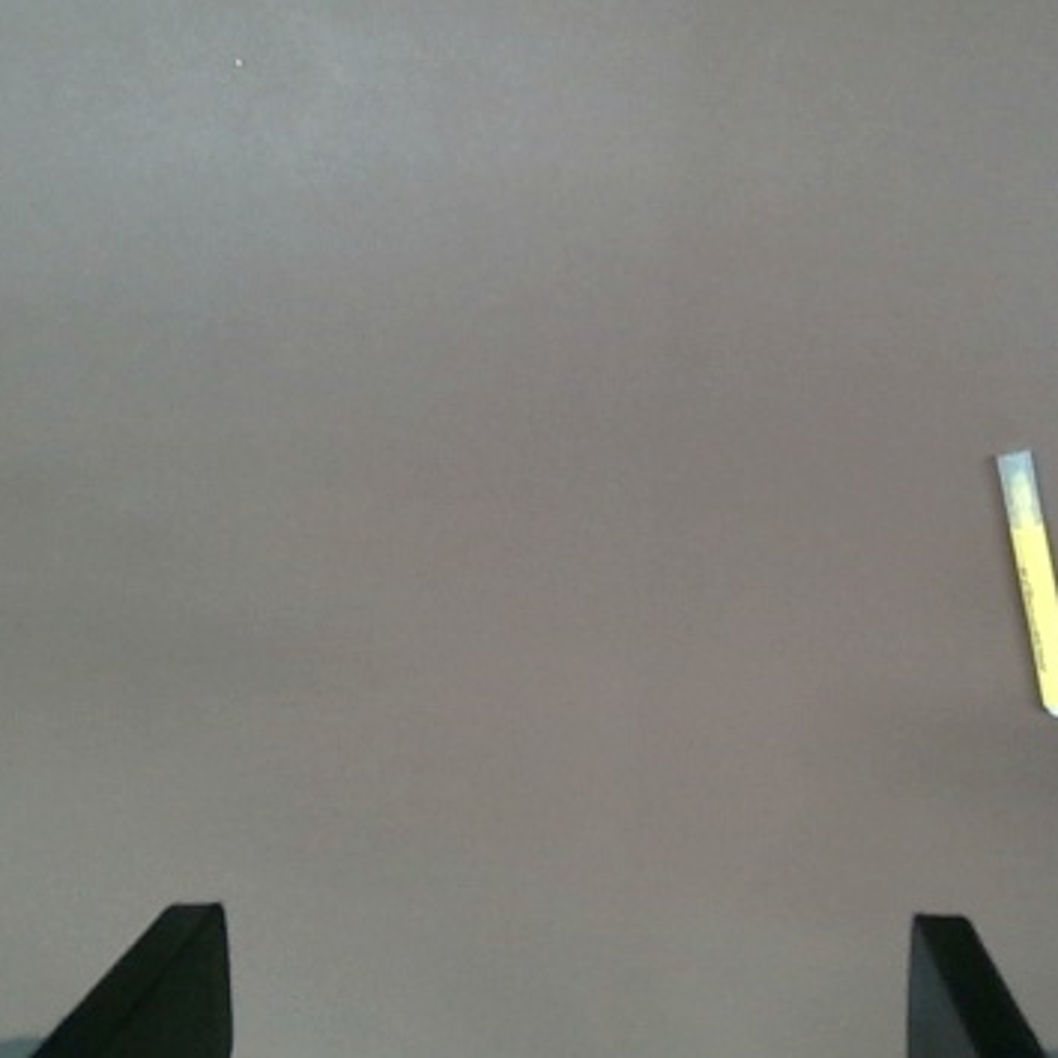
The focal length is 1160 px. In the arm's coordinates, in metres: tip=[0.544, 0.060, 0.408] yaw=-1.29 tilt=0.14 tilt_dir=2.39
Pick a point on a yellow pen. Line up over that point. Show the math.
Yellow pen: pixel (1041, 593)
Going straight down, the gripper lands at: (728, 483)
Offset right in the image: about 0.150 m
Offset up in the image: about -0.053 m
Image right, in the arm's axes = (cos(yaw), sin(yaw)) = (cos(-1.29), sin(-1.29)) = (0.277, -0.961)
Image up, in the arm's axes = (-sin(yaw), cos(yaw)) = (0.961, 0.277)
Move = offset right * image right + offset up * image up = 0.150 * (0.277, -0.961) + (-0.053) * (0.961, 0.277) = (-0.009, -0.159) m
New position = tip + move = (0.544, 0.060) + (-0.009, -0.159) = (0.535, -0.099) m
Distance to move = sqrt((-0.009)^2 + (-0.159)^2) = 0.159 m
Lined up to begin with (within 0.02 m)? 0.159 >= 0.02, so no
